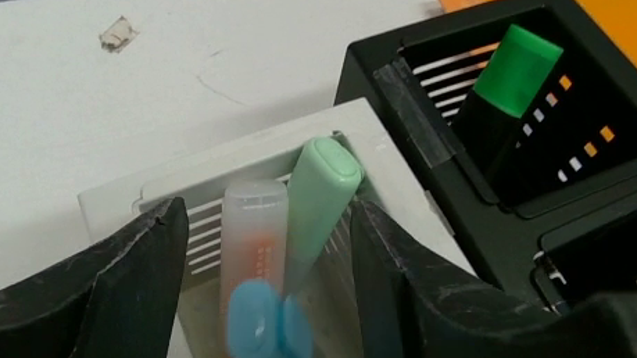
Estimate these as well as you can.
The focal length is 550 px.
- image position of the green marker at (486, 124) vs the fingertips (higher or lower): higher
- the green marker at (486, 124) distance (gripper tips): 12.9 cm
